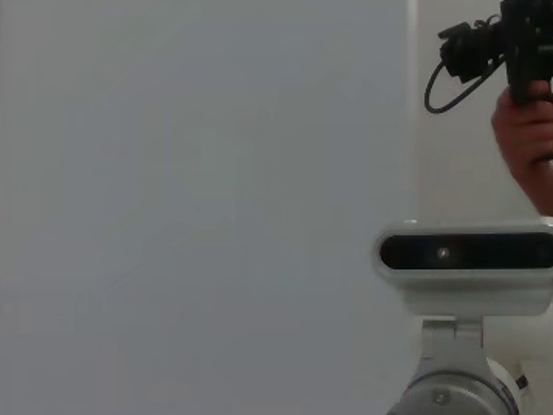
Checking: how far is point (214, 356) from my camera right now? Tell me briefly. I'd say 30.5 inches.
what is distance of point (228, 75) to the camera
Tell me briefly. The depth is 31.1 inches.
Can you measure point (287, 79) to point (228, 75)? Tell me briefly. ~2.0 inches
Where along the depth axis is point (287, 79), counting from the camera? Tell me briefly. 30.8 inches.
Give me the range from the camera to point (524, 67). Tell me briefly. 34.7 inches, roughly.
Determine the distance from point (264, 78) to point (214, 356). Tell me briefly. That's roughly 9.2 inches.
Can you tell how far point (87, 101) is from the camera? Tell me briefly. The camera is 31.7 inches from point (87, 101).
